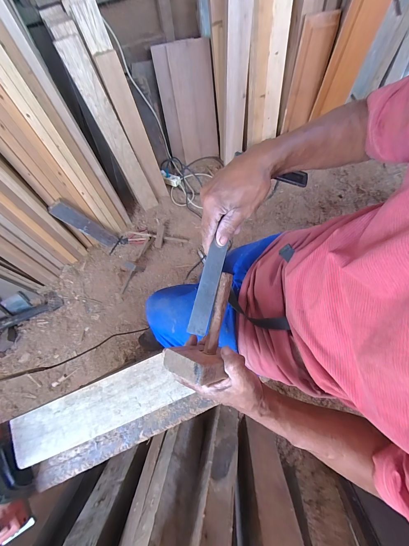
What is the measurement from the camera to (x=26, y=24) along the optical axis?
0.884 m

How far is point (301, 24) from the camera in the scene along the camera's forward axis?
3.963ft

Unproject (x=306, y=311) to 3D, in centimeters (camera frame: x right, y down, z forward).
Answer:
(14.9, 5.6, 34.2)

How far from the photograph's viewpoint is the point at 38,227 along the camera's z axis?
3.599 feet

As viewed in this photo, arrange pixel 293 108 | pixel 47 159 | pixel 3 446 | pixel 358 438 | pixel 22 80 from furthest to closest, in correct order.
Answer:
1. pixel 293 108
2. pixel 47 159
3. pixel 22 80
4. pixel 3 446
5. pixel 358 438

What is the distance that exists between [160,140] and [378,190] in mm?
1369

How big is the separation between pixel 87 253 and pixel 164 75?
0.999 metres

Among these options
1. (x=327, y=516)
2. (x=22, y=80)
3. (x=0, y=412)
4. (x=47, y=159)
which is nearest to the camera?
(x=327, y=516)

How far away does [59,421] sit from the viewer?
21.86 inches

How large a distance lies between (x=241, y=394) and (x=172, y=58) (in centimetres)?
143.5

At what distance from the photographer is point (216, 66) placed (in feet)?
3.834

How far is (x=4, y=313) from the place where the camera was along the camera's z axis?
117.1 cm

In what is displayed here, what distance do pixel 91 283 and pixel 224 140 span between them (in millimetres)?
1151

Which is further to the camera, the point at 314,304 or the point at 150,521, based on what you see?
the point at 150,521

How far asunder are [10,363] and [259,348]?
52.04 inches

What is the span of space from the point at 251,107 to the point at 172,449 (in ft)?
5.425

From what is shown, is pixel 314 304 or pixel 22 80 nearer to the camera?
pixel 314 304

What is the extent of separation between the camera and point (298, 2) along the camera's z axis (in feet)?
3.845

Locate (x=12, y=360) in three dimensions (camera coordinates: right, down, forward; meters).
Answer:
(-0.959, 0.435, 1.167)

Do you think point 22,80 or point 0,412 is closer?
point 22,80

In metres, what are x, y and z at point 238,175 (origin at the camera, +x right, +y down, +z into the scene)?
(0.043, -0.125, 0.300)

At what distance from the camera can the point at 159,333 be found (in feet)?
1.885

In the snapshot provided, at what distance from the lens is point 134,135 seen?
112.0cm
